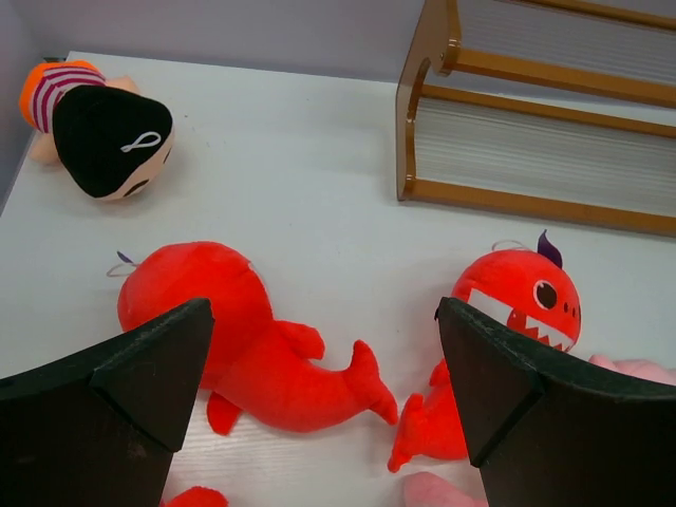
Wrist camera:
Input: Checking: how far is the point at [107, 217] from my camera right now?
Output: 41.1 cm
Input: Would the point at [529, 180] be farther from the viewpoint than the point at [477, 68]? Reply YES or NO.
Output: YES
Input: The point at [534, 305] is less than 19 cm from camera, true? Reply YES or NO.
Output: NO
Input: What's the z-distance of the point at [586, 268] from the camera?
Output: 46.8 cm
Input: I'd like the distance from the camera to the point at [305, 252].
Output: 42.6 cm
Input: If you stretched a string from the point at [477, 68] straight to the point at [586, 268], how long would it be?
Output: 26.2 cm
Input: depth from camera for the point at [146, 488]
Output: 10.0 cm
